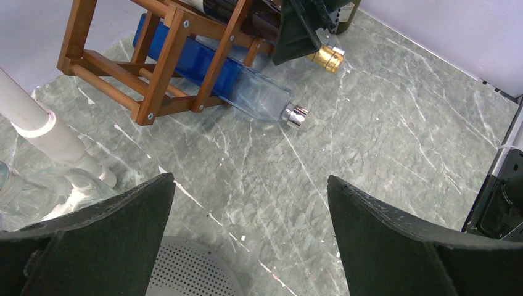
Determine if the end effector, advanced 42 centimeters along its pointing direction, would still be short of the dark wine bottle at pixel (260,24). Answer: no
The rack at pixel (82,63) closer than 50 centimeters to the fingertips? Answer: yes
